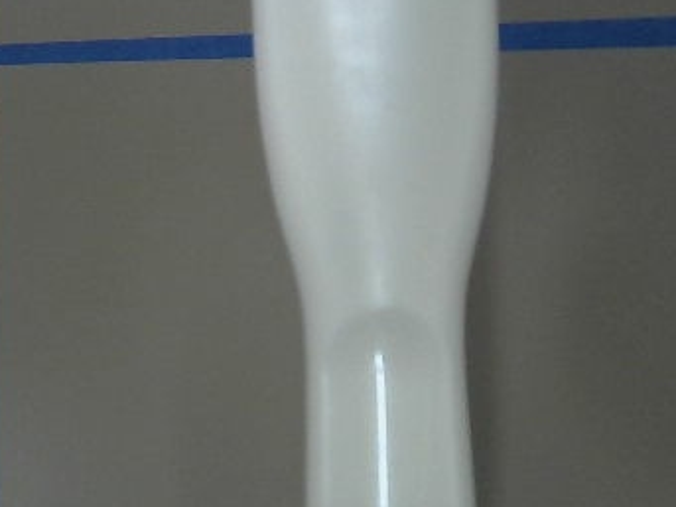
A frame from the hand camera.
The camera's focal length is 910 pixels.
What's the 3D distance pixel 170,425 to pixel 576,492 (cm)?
~18.9 centimeters

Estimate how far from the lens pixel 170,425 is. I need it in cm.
~43.0 centimeters

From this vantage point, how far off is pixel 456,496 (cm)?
~13.7 centimeters

